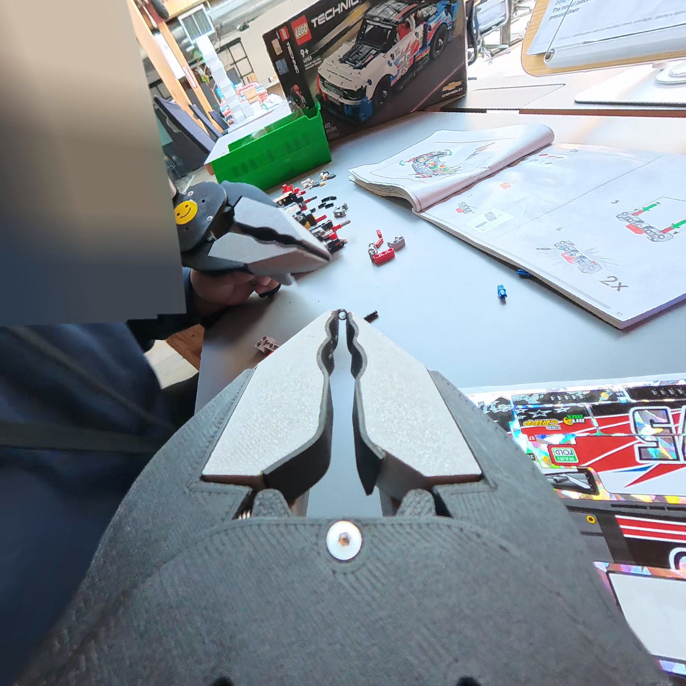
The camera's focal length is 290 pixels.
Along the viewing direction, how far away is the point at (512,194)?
0.311 metres

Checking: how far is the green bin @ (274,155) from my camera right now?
0.676 metres

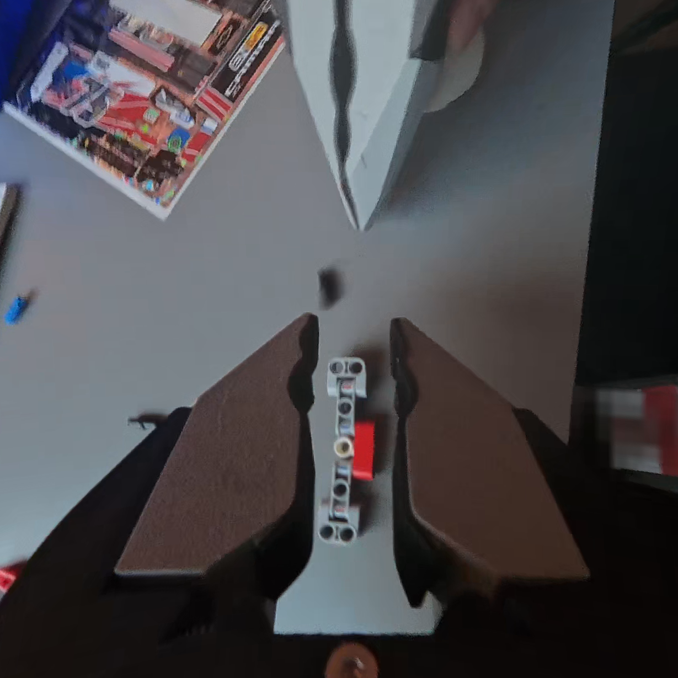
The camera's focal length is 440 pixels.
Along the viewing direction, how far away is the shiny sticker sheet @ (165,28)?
0.268 metres

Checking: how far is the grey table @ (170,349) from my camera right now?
0.218 metres

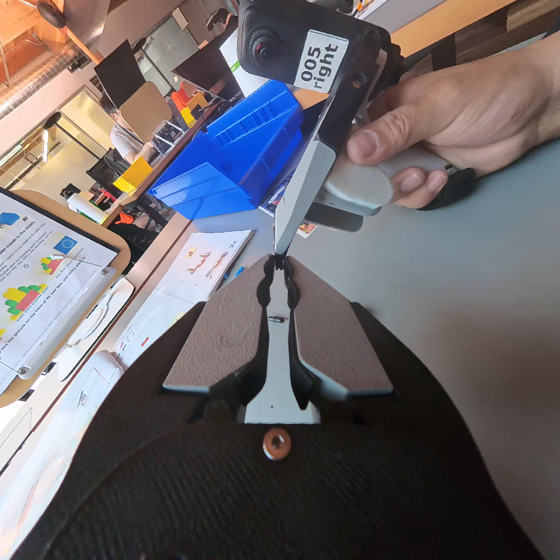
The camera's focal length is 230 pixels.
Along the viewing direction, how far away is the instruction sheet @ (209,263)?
0.370 metres

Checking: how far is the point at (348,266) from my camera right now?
0.213 metres

